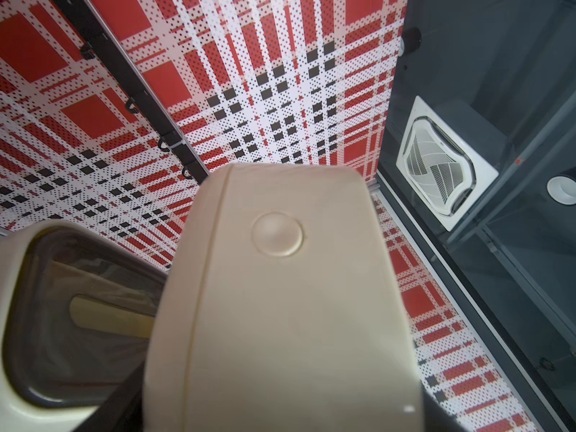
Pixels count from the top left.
Could you estimate how far point (123,89) is from the camera? Answer: 35.1 cm.
Could you estimate how far point (268,23) is from the camera? Answer: 38.9 cm.
Could you estimate how far point (59,185) is from the camera? Answer: 49.2 cm.
Could you estimate how far point (353,41) is from the camera? Answer: 46.4 cm.
Could you estimate how far point (27,64) is from the camera? Answer: 32.2 cm.
Could you estimate how far point (71,376) is from the camera? Answer: 12.7 cm.
